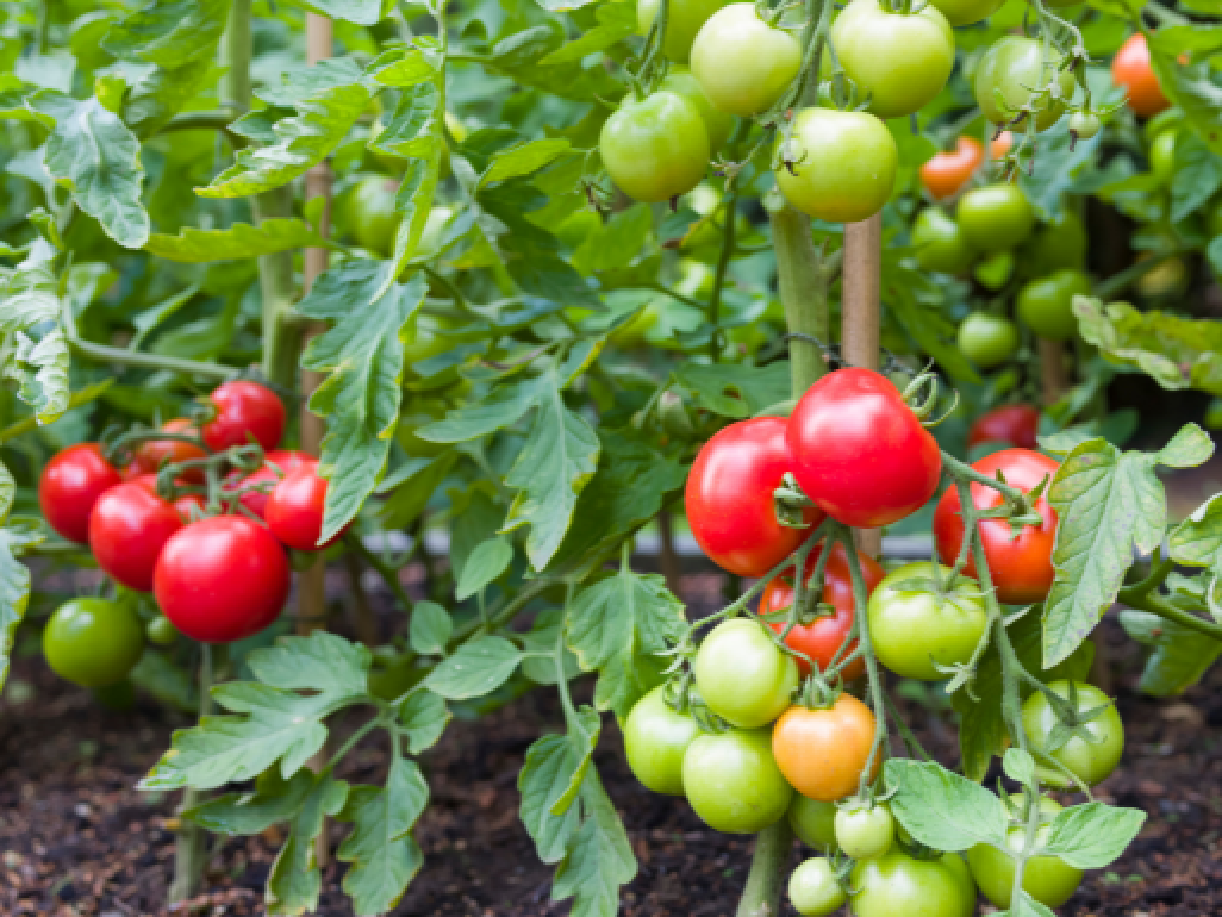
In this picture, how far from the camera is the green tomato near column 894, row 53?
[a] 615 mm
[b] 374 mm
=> a
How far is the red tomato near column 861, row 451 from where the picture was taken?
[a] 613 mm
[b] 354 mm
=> a
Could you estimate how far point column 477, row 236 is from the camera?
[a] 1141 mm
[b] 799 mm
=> b
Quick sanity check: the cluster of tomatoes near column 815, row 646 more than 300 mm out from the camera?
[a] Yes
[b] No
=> a
